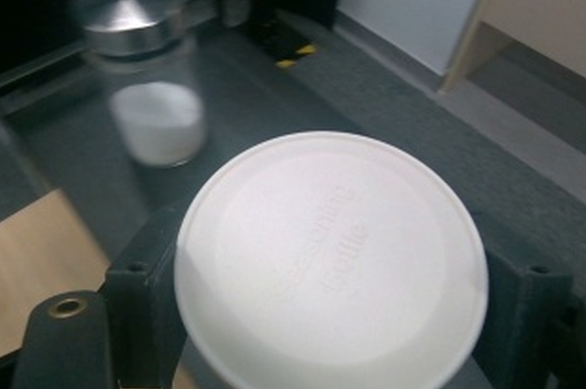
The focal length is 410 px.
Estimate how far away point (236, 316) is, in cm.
8.1
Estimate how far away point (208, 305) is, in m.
0.083
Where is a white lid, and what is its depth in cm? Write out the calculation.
Position in the image: (332, 272)
Edge pixels: (176, 277), (485, 277)
Size in the image = 485 − 176 = 309 px
Physical size ≈ 6.5 cm
Depth = focal length × physical size / size in the image = 410 × 6.5 / 309 = 8.6 cm
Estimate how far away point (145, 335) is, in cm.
7.7
